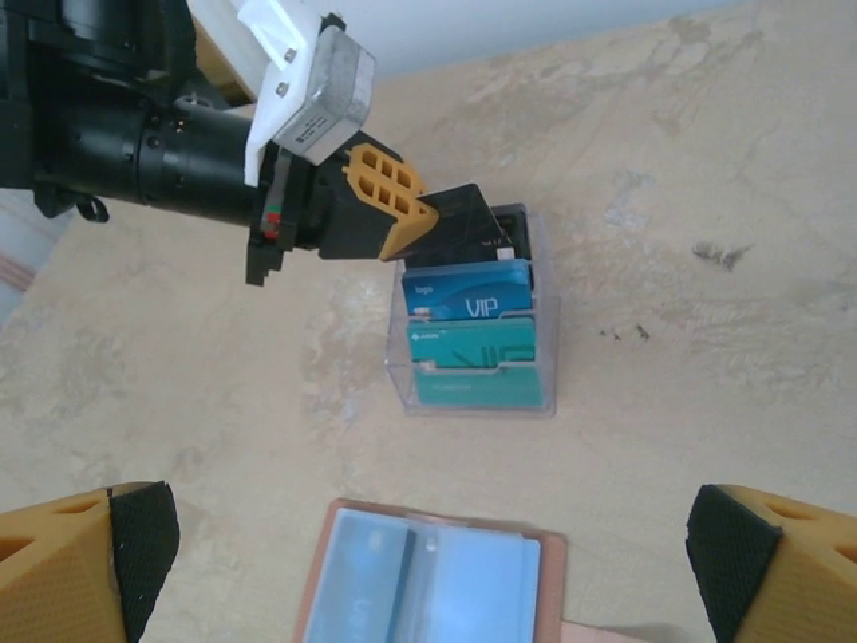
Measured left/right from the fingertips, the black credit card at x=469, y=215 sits 2 cm to the right.
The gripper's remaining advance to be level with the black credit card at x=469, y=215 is 24 cm.
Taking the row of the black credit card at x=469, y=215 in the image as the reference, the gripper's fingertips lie below it.
